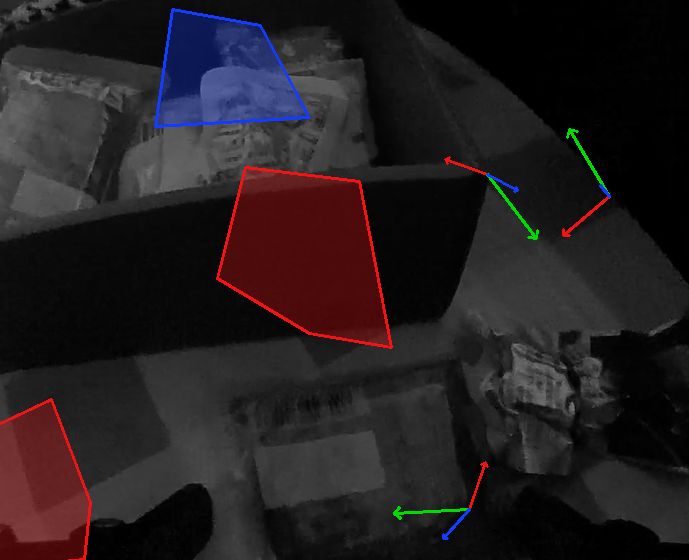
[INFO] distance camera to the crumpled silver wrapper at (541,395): 14.9 cm
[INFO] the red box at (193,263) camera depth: 14.4 cm
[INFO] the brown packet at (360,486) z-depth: 14.7 cm
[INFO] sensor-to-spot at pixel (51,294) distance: 14.2 cm
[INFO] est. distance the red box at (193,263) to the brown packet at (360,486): 8.1 cm
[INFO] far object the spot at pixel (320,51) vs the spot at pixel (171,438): the spot at pixel (320,51)
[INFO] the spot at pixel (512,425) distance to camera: 14.8 cm
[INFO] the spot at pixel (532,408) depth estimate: 14.7 cm
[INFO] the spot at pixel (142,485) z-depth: 15.0 cm
